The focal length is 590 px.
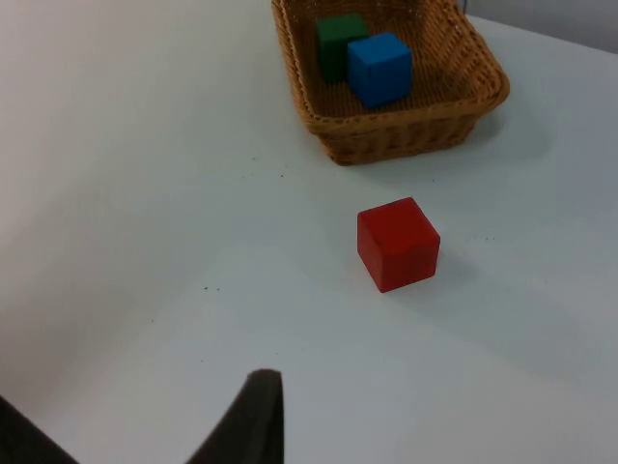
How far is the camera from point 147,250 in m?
0.52

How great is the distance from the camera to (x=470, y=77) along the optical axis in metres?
0.59

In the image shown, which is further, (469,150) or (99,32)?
(99,32)

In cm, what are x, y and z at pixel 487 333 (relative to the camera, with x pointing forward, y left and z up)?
(44.8, -13.6, -6.5)

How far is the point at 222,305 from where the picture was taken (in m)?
0.48

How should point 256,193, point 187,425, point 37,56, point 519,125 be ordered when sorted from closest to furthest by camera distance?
1. point 187,425
2. point 256,193
3. point 519,125
4. point 37,56

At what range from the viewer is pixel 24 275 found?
51.3 cm

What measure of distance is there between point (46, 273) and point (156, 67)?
31.5cm

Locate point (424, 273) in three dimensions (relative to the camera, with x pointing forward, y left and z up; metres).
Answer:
(0.476, -0.094, -0.020)

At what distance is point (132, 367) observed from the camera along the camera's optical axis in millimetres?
447

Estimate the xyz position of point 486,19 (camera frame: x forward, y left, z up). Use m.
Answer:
(0.768, -0.230, 0.296)

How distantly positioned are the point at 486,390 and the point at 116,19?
672 millimetres

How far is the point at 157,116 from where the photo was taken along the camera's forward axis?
650 millimetres

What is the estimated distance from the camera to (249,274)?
49.9 centimetres

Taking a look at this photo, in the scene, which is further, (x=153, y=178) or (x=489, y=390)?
(x=153, y=178)

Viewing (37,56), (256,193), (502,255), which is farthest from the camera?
(37,56)

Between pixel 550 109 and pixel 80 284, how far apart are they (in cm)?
49.1

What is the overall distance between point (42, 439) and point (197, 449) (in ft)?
0.37

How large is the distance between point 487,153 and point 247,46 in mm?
332

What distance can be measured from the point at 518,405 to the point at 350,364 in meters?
0.12

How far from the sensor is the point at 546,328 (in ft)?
1.47

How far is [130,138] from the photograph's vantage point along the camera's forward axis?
0.63 metres

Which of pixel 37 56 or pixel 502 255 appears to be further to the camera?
pixel 37 56
